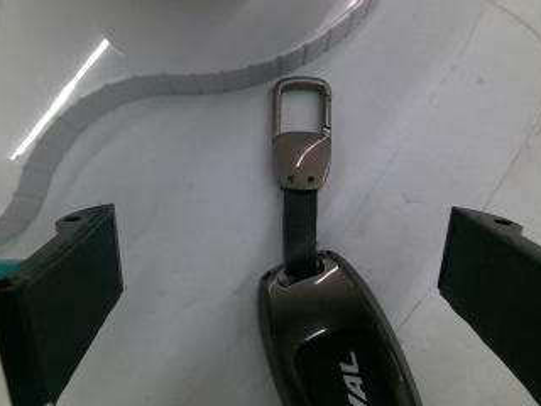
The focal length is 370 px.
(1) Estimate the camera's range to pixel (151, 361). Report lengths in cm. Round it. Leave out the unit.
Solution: 13
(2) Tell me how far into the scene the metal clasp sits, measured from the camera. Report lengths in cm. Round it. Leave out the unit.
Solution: 13
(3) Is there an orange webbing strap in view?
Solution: nope
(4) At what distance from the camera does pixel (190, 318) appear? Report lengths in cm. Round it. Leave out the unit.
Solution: 13
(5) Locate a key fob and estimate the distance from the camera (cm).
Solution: (338, 337), 11 centimetres
